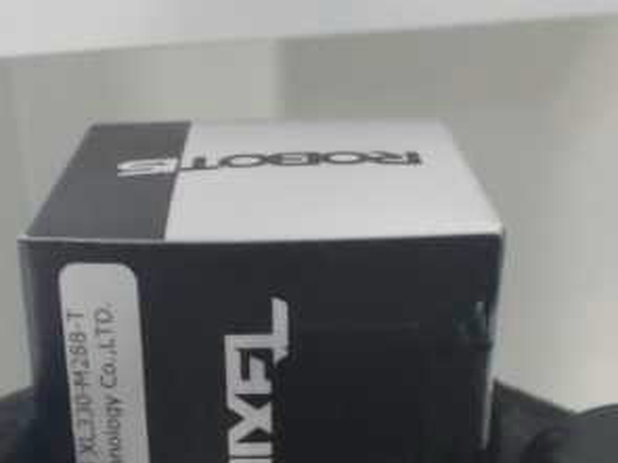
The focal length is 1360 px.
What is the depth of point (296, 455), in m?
0.124
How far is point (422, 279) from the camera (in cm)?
11.8
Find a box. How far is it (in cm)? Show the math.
Pixel: (262, 300)
Edges: (40, 428), (484, 423)
Size in the image = √((484 - 40)² + (428 - 423)²) = 444 px
Actual size ≈ 4.1 cm
Distance = focal length · actual size / size in the image = 1360 · 4.1 / 444 = 12.6 cm
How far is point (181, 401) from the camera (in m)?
0.123
